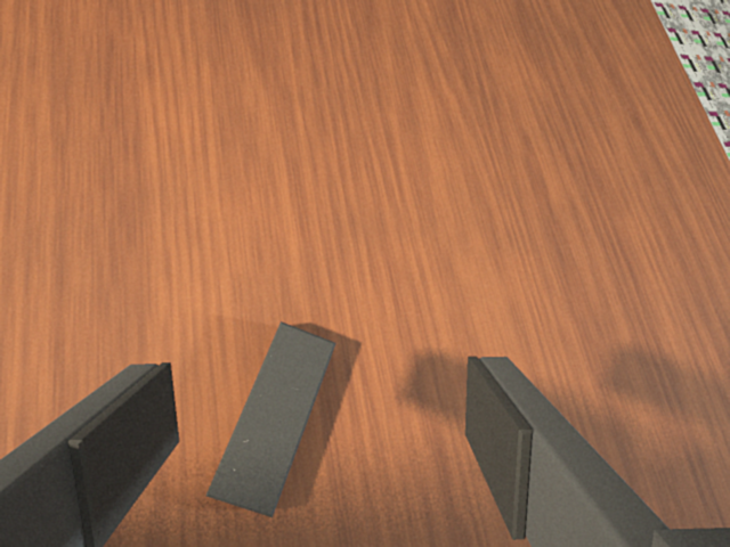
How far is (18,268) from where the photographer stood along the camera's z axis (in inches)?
6.93

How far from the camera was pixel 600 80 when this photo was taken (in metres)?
0.319

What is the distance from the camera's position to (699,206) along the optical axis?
11.87 inches

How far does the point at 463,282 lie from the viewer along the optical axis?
23.0 centimetres

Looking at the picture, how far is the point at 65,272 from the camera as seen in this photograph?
0.591 ft

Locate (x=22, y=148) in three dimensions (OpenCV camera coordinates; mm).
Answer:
(-165, -60, 192)

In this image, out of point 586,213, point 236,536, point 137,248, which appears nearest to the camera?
point 236,536

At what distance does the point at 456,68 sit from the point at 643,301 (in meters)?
0.201

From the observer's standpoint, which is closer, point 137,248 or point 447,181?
point 137,248

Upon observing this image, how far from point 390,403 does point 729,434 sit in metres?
0.217

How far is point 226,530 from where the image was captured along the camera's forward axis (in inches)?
6.51

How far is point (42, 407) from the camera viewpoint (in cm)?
16.3

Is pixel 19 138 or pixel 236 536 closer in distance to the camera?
pixel 236 536

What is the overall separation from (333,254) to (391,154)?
7.7cm

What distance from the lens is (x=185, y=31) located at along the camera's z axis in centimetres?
23.6

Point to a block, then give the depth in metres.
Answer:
(273,422), 0.169 metres

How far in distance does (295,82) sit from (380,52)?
6.6 centimetres

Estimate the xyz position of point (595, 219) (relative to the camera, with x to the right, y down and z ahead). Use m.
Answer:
(0.157, -0.037, 0.271)
